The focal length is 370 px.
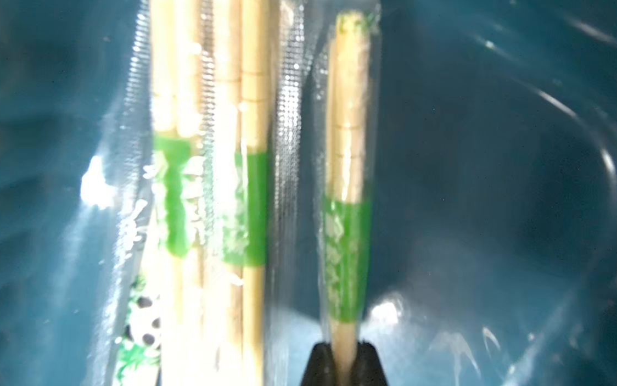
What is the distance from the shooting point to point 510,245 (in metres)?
0.09

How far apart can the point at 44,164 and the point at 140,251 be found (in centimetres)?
3.0

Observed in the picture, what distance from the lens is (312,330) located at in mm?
107

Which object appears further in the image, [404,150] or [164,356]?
[164,356]

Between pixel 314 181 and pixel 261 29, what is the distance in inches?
1.41

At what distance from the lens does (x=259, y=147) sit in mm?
81

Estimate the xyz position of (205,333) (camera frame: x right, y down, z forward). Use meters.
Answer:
(-0.025, 0.032, 0.101)

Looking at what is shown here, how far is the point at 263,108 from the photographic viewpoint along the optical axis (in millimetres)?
78

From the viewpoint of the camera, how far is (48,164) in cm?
9.0

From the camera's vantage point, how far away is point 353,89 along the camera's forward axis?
0.242ft

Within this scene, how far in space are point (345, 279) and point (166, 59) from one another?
0.06m

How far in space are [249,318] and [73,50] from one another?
6.8 cm

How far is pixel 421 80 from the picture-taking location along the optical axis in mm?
80

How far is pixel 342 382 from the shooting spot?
90 mm

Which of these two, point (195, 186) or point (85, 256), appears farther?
point (85, 256)

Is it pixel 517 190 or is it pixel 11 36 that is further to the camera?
pixel 517 190

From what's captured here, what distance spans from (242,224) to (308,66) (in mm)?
37

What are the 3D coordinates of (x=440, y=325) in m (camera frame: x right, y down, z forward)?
(0.037, 0.034, 0.104)

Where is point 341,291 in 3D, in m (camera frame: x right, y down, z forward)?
(0.008, 0.020, 0.087)

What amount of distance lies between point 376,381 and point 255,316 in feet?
0.11

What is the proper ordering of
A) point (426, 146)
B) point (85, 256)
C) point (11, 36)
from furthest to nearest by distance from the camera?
point (85, 256)
point (426, 146)
point (11, 36)

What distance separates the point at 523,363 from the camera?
0.11 metres

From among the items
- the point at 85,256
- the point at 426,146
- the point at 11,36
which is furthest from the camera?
the point at 85,256
